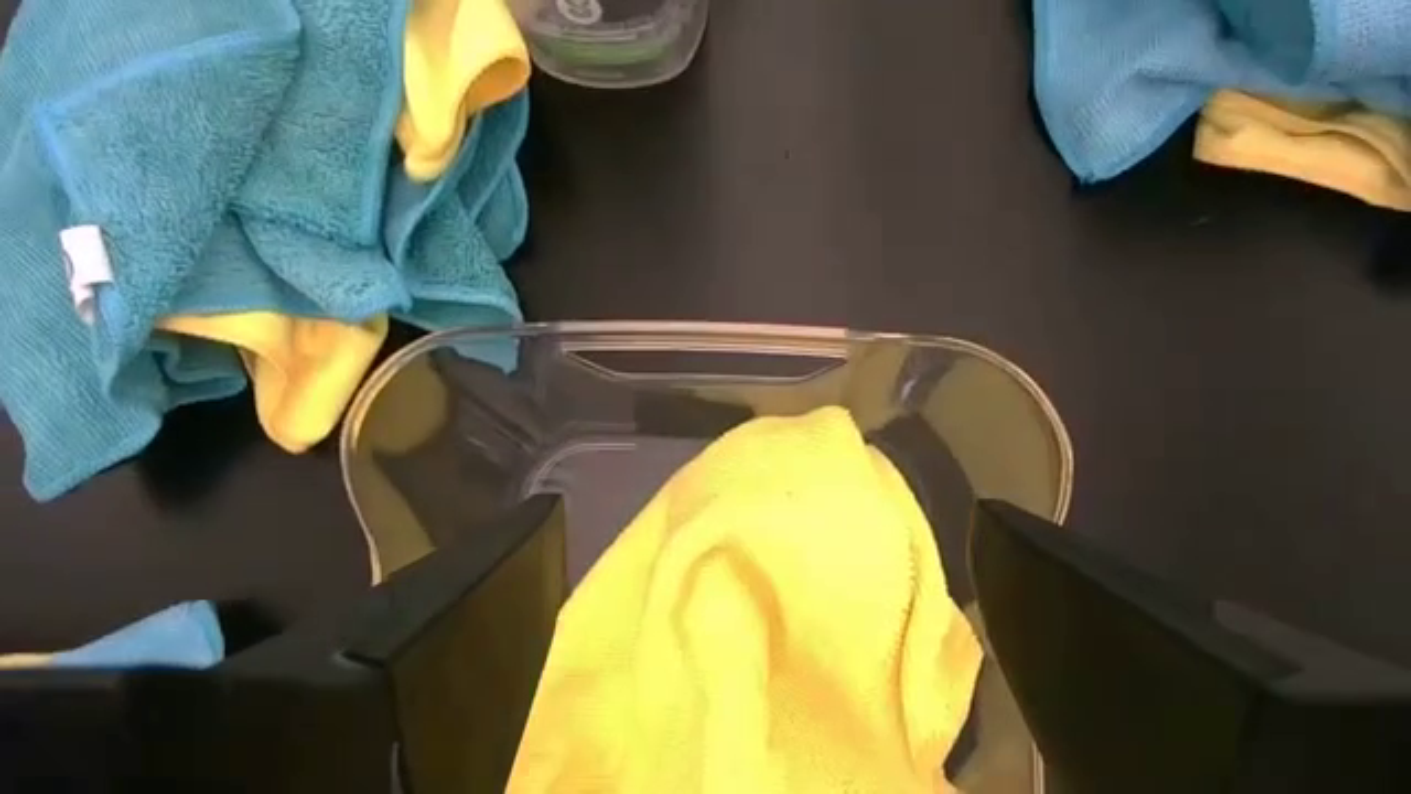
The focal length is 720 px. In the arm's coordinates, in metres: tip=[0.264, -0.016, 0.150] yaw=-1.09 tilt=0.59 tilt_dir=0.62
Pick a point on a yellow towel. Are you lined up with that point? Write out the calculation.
Yellow towel: pixel (759, 596)
Where the gripper would land: (778, 543)
Gap right in the image ≈ -0.005 m
Gap up in the image ≈ -0.013 m
Image right, in the arm's axes = (cos(yaw), sin(yaw)) = (cos(-1.09), sin(-1.09)) = (0.462, -0.887)
Image up, in the arm's axes = (-sin(yaw), cos(yaw)) = (0.887, 0.462)
Move = gap right × image right + gap up × image up = -0.005 × (0.462, -0.887) + (-0.013) × (0.887, 0.462) = (-0.014, -0.002) m
New position = tip + move = (0.264, -0.016) + (-0.014, -0.002) = (0.250, -0.018) m
Length of the move = √((-0.014)² + (-0.002)²) = 0.014 m
Lined up (within 0.02 m)? 0.014 < 0.02, so yes
